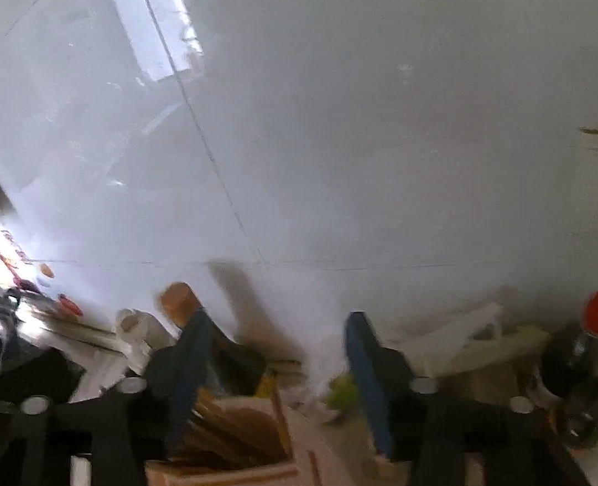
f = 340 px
**I want to know how far the spot at pixel (526, 122) is from the camera. [millimeters]**
164 mm.

**Can you see whether the spot at pixel (383, 178) or the spot at pixel (292, 23) is farther from the camera?**
The spot at pixel (383, 178).

**Tell me if the spot at pixel (457, 206) is nearer to the camera than 330 mm.**
Yes.

**Is the spot at pixel (556, 292) nearer the camera than the spot at pixel (414, 39), or is it the reverse?**
The spot at pixel (414, 39).

**camera to the spot at pixel (443, 248) distance pls
[millimeters]**
245 mm.

